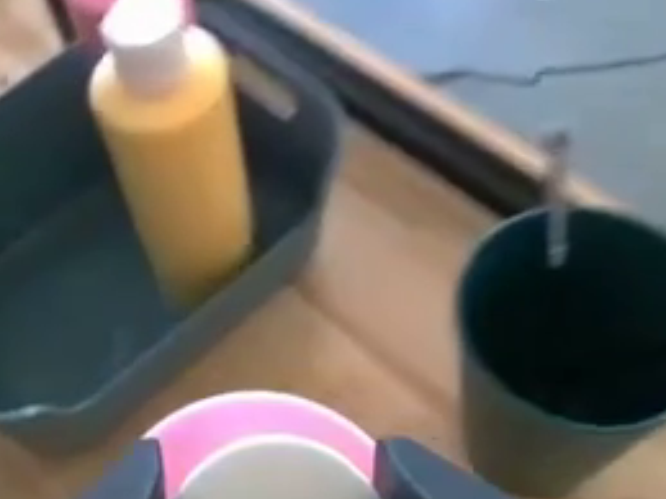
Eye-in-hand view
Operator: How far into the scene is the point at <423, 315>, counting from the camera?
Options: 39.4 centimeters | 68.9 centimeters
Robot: 39.4 centimeters
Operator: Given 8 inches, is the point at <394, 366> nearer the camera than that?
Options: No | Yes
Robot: No
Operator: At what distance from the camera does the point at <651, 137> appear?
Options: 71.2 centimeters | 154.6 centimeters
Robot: 154.6 centimeters
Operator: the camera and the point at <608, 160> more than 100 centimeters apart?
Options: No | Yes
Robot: Yes
